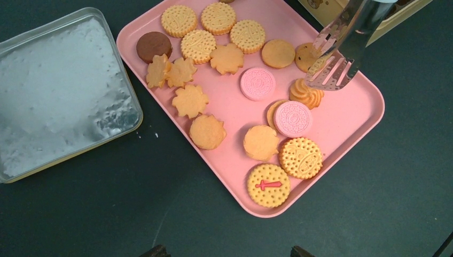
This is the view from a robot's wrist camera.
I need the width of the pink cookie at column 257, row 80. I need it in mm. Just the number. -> 43
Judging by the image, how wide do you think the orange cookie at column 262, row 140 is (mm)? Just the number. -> 39
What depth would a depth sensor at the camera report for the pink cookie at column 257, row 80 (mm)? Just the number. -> 290
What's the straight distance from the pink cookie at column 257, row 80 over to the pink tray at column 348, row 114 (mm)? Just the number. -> 120
